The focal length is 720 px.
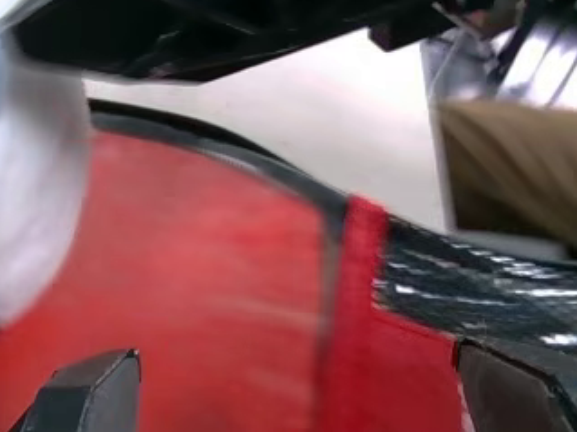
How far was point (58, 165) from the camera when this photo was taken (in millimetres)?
145

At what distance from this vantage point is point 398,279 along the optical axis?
0.683 ft

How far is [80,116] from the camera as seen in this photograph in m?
0.150

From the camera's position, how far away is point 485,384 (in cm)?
9.8

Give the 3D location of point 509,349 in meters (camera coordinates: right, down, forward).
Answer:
(0.029, 0.018, 0.094)

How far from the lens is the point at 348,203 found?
0.765 feet

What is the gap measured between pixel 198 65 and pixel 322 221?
4.46 inches

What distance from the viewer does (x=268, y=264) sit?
8.09 inches

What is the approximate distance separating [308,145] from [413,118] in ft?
0.204

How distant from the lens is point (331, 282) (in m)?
0.205

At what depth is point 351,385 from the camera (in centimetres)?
17.7

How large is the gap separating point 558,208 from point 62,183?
84.1 cm

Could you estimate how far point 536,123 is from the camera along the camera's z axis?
0.912 m

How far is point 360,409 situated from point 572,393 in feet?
0.325

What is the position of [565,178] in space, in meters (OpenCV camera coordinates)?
(0.331, -0.044, 0.898)

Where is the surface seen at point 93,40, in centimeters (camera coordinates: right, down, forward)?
(-3.0, -2.6, 10.8)
